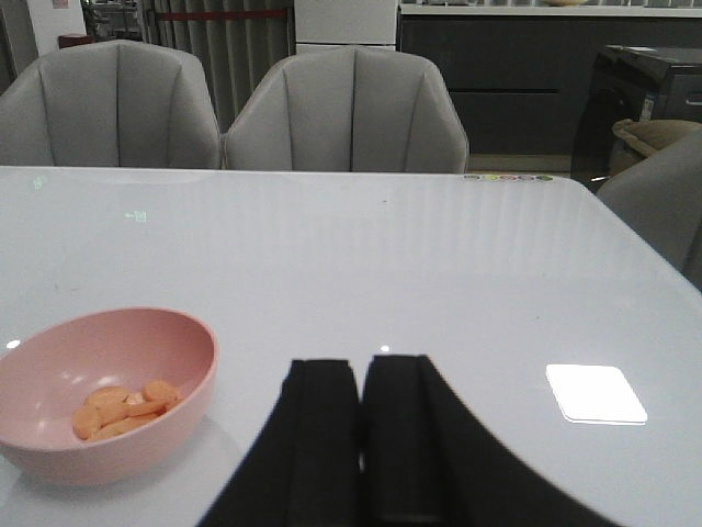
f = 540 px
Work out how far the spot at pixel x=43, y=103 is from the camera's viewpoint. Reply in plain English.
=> The depth is 1106 mm.
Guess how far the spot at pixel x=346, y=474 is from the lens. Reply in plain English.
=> Around 76 mm.
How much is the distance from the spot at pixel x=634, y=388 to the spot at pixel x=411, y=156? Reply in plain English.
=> That's roughly 736 mm.
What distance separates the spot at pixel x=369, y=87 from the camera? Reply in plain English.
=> 1107 mm, roughly.
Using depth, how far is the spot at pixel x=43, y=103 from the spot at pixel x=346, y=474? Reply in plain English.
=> 1245 mm
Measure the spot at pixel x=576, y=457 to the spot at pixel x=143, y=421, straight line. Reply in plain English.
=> The distance is about 275 mm.
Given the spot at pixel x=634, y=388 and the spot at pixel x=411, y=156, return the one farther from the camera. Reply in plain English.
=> The spot at pixel x=411, y=156 is deeper.
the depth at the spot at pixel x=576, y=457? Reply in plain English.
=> Around 342 mm.
